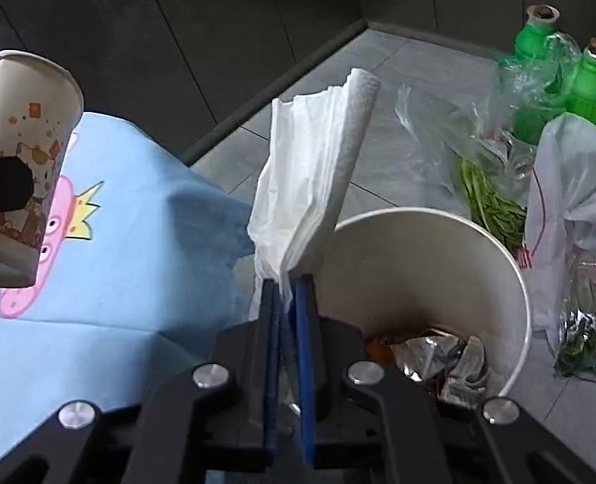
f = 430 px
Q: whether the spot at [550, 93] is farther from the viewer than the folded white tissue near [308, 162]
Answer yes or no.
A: yes
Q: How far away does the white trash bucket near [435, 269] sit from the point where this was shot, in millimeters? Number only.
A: 398
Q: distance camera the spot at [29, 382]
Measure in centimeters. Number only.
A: 23.1
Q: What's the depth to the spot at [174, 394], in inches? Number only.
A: 2.9
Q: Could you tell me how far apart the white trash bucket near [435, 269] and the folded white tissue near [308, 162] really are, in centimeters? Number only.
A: 29.2
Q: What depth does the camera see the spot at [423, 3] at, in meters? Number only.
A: 1.177
